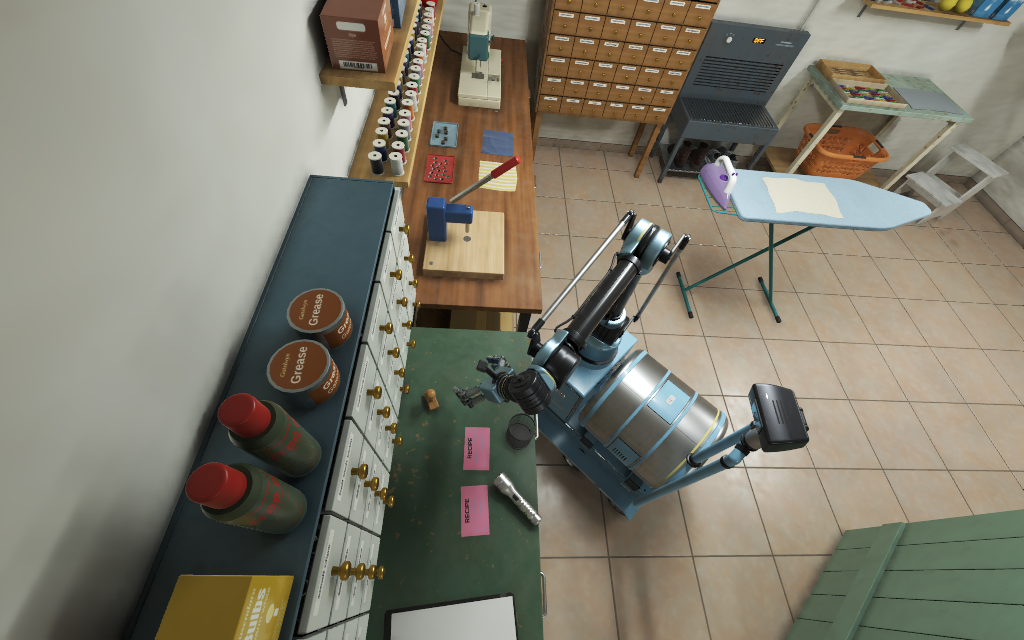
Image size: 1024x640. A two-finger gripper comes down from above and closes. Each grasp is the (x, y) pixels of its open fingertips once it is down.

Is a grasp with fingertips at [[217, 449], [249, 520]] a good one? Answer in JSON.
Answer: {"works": true}

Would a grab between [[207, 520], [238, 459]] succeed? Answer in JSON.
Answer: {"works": true}

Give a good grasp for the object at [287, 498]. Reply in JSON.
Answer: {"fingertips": [[206, 521], [247, 460]]}

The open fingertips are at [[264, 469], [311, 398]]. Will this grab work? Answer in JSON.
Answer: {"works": false, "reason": "misses"}

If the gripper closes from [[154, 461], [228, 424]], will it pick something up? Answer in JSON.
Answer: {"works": false, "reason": "finger_hits_object"}

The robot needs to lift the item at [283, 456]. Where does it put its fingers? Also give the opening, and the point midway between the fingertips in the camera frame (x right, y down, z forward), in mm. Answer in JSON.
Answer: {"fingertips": [[217, 437], [283, 402]], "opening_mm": 64, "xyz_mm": [-262, 100, 402]}

